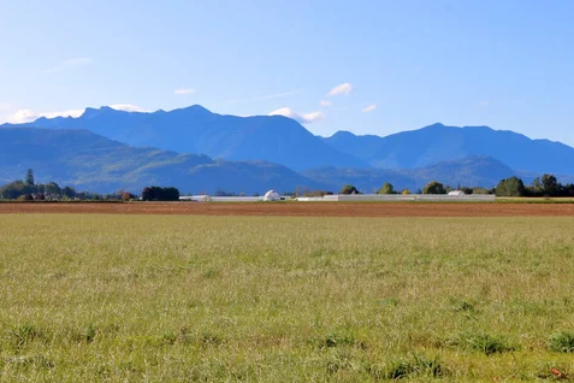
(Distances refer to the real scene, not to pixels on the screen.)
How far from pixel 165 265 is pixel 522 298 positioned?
13790 mm

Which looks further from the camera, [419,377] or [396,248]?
[396,248]

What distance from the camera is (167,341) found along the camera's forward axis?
1141 cm

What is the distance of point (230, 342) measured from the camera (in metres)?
11.3

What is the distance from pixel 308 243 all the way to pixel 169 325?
2334 centimetres

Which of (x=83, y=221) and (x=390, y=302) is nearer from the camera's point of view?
(x=390, y=302)

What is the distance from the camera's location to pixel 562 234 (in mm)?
44118

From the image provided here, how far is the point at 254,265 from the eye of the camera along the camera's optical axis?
24097 mm

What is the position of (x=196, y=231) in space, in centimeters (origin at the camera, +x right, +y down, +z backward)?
(-726, 325, -4912)

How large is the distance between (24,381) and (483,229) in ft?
158

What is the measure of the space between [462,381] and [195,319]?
20.5 feet

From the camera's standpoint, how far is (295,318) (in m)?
13.4

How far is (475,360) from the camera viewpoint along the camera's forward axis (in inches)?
403

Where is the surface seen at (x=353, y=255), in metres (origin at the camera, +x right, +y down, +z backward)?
(3.09, 3.02, -28.71)

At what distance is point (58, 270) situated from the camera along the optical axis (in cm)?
2278

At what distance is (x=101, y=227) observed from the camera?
57.2 m

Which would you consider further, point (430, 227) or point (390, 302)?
point (430, 227)

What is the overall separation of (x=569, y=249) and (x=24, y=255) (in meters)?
26.4

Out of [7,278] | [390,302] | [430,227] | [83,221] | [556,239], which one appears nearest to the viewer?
[390,302]

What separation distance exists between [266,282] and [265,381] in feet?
34.5

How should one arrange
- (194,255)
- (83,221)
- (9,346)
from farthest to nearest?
(83,221) → (194,255) → (9,346)

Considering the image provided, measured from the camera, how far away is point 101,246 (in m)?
33.9

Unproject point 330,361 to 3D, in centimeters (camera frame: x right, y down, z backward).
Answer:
(70, 277, -992)
